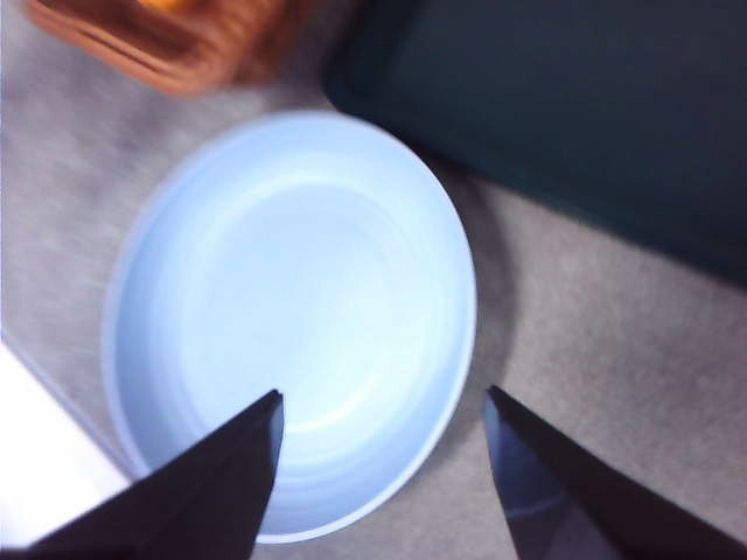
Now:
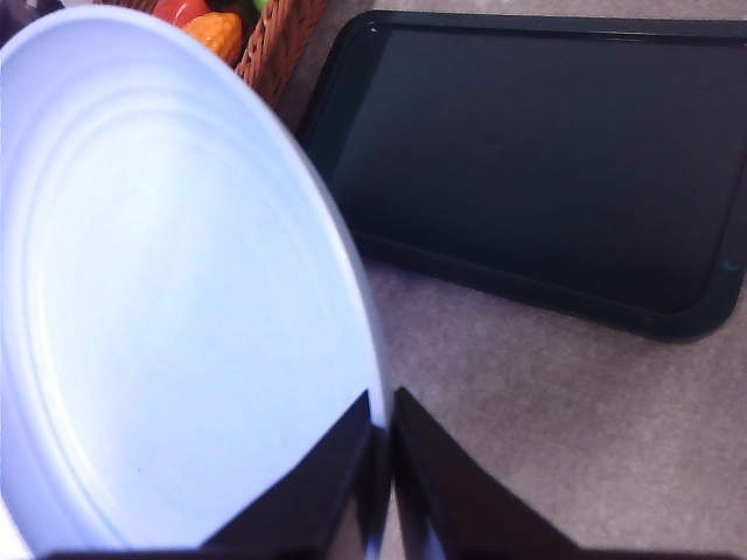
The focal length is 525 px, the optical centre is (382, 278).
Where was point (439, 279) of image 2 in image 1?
[520, 196]
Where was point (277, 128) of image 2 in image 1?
moved
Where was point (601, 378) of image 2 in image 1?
[710, 348]
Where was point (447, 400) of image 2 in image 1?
[508, 342]
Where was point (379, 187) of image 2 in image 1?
[460, 68]
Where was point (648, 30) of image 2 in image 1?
out of view
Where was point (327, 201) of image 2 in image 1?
moved
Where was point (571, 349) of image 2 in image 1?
[678, 307]
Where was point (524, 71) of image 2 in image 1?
out of view
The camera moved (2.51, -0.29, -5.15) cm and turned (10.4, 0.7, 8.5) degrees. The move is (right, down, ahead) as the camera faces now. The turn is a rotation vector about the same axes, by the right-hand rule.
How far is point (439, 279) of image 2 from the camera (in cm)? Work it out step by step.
Match in image 1: (520, 196)
Lens distortion: small
Without the rotation = (520, 196) rotated by (-10.4, -0.7, -8.5) degrees = (505, 273)
Parallax in x = 505 - 439 = 66 px
Pixels from centre = 505 - 382 = 123 px
Depth = (focal length · move right - pixels from centre · move ahead) / parallax = (525 · 2.51 - 123 · (-5.15)) / 66 = (1317.75 - (-633.45)) / 66 = 1951.2 / 66 = 29.6 cm
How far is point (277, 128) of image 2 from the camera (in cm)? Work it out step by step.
Match in image 1: it moved, so can't triangulate
Estimated depth ≈ 10.1 cm
